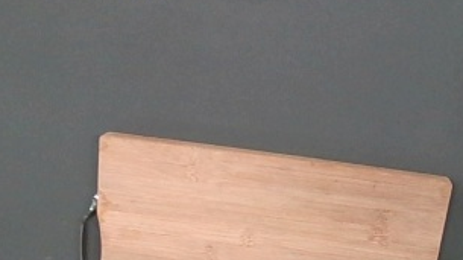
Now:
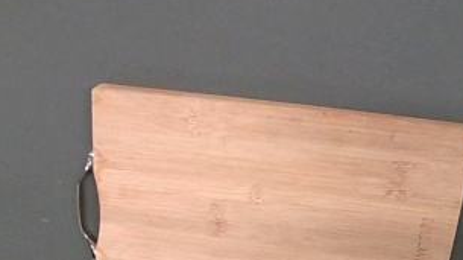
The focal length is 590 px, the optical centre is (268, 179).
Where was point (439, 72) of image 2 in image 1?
[417, 128]
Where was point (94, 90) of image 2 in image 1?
[102, 138]
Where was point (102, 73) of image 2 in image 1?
[109, 123]
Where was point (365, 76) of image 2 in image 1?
[350, 131]
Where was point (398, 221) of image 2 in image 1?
out of view
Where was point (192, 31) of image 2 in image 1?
[193, 86]
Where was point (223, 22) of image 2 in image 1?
[222, 79]
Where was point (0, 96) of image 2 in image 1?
[14, 141]
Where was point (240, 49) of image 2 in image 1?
[237, 104]
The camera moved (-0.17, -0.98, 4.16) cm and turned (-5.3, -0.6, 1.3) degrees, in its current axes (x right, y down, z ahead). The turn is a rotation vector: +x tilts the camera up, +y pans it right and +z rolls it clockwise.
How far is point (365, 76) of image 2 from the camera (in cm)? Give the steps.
Same point in image 1: (350, 131)
Lens distortion: small
Corrected for the turn = (350, 131) rotated by (5.3, 0.6, -1.3) degrees = (356, 73)
Shift in x = 356 - 365 = -9 px, too small to triangulate
Depth by eye ≈ 49.1 cm
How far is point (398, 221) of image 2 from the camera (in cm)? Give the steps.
Same point in image 1: out of view, so can't triangulate
Depth by eye ≈ 52.2 cm
